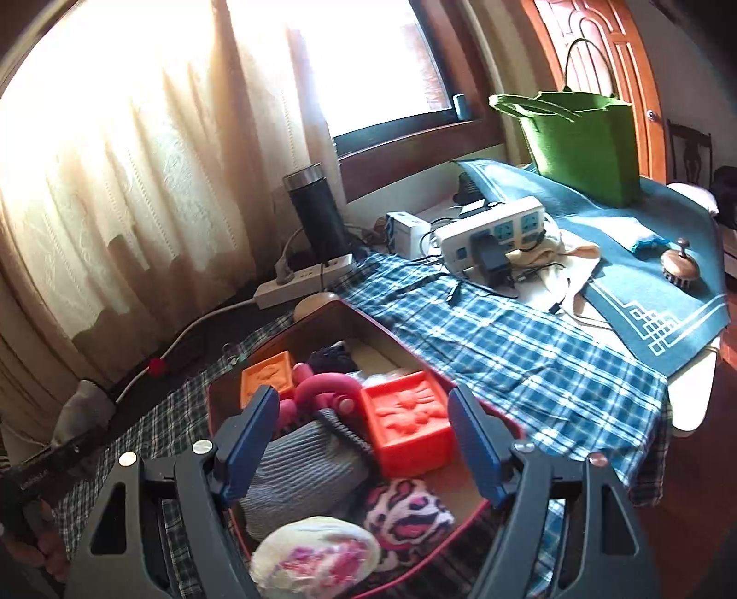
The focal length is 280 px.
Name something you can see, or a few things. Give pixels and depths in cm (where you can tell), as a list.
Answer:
- box [355, 318]: 29.0 cm
- held sock [83, 410]

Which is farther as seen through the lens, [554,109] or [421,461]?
[554,109]

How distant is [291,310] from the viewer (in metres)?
0.425

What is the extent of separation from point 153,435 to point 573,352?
532 mm

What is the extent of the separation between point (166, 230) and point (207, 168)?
0.146 meters

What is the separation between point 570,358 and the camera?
0.204 metres

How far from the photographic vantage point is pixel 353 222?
69.7 cm

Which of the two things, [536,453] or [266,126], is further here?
[266,126]

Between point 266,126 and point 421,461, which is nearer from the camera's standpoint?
point 421,461

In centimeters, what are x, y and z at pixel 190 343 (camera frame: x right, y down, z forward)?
(-33.5, 5.6, 47.4)

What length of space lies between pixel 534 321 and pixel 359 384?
0.192 metres

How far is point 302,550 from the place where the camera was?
0.093 metres

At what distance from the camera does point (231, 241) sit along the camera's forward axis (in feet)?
1.610

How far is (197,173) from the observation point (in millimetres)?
388

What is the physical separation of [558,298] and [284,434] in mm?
341

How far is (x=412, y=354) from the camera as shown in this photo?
205mm

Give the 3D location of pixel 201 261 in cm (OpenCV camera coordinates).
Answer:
(-31.1, -10.3, 47.7)

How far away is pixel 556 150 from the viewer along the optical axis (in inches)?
17.66
